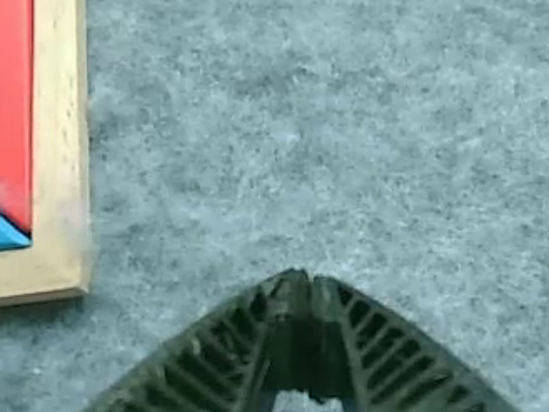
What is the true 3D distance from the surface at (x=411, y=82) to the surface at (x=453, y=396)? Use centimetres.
About 9.6 centimetres.

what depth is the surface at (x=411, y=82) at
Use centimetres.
About 17.4 centimetres.

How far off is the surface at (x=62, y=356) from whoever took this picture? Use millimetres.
About 159 millimetres.

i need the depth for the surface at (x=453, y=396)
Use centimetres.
About 9.5 centimetres.

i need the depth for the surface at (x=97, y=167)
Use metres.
About 0.171 metres.

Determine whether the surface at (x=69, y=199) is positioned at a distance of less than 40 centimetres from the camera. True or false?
True.

